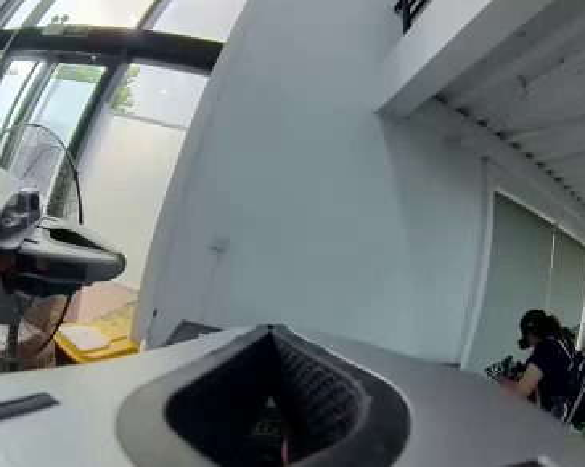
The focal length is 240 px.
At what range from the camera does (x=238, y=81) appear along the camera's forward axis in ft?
4.427

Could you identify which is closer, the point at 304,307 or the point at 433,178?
the point at 304,307

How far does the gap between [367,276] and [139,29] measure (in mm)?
2695

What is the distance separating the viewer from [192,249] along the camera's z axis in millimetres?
1288

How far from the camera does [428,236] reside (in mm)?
1582

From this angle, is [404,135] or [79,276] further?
[404,135]

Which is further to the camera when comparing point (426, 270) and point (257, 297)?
point (426, 270)

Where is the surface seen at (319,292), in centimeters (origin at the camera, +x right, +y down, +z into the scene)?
(15.6, 35.1, 142.0)

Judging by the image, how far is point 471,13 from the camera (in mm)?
646

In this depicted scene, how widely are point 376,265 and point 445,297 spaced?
2.143ft

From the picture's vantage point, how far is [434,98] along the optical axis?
1514 mm

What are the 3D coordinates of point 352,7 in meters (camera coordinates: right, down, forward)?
(0.553, -1.916, 1.533)

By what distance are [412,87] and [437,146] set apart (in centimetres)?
62.9

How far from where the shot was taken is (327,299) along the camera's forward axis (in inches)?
56.28

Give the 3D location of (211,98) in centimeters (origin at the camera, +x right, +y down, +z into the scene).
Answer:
(-50.3, -83.5, 131.2)

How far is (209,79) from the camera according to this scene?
1.311m

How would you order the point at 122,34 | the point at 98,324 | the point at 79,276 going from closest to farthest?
the point at 79,276
the point at 98,324
the point at 122,34

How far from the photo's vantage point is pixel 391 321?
4.964 ft

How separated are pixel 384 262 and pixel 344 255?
0.929ft

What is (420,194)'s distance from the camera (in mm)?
1578

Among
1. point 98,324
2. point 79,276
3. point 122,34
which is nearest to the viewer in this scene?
point 79,276

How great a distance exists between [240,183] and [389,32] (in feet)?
6.032

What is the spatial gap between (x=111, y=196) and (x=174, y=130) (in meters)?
0.681
